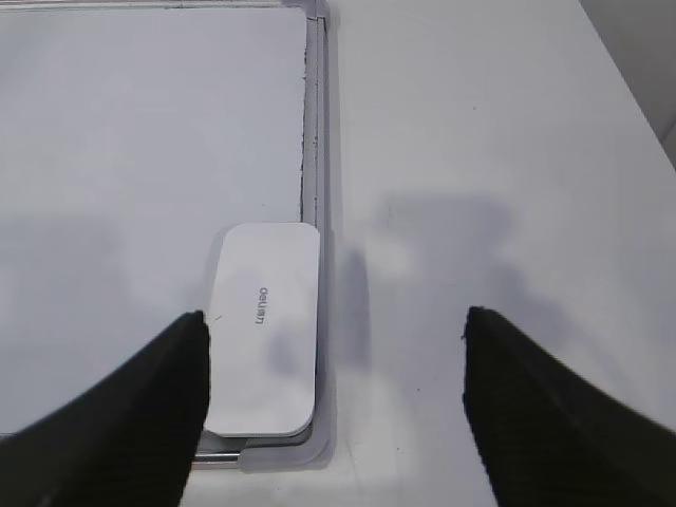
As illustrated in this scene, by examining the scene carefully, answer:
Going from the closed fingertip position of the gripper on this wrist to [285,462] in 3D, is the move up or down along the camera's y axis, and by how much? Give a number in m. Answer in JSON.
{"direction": "down", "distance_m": 0.093}

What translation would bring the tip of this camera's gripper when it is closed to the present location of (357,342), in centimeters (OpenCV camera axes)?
(1.2, 4.2, 20.3)

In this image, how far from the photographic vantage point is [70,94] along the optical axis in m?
0.452

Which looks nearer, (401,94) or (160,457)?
(160,457)

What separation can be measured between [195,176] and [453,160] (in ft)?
0.661

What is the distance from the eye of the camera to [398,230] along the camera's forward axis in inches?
14.66

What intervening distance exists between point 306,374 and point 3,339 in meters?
0.193

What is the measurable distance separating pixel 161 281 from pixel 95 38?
0.294 metres

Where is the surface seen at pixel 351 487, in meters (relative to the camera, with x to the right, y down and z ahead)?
(0.006, 0.135, 0.278)

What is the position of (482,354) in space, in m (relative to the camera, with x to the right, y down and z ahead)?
(0.029, 0.025, 0.107)

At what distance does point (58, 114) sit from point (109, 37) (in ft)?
0.368

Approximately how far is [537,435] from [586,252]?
311 mm

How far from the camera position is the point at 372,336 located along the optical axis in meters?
0.327

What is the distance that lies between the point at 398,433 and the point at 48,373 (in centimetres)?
20.7

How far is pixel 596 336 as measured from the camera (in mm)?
326

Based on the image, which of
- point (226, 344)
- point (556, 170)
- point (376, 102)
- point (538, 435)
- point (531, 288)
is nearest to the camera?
point (538, 435)

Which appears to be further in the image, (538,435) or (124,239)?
(124,239)

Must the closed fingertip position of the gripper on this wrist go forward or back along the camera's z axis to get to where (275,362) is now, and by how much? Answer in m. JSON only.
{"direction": "forward", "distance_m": 0.151}

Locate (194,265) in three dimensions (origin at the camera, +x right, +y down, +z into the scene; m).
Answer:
(-0.098, 0.021, 0.350)

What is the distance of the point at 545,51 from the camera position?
49.2 centimetres

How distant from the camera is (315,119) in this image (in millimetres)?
434

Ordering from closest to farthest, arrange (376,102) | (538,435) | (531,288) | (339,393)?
(538,435)
(339,393)
(531,288)
(376,102)

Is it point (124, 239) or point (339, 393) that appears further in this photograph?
point (124, 239)

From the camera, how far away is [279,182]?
15.37 inches

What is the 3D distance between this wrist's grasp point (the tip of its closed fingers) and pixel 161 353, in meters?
0.041

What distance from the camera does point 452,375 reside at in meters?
0.313

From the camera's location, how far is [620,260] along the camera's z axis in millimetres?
358
